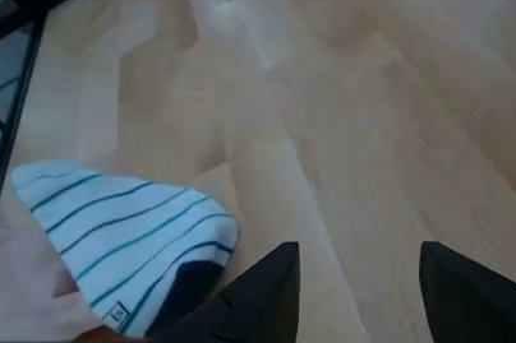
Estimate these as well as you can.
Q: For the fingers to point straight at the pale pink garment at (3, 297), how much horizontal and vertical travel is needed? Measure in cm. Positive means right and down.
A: -21.8, +10.5
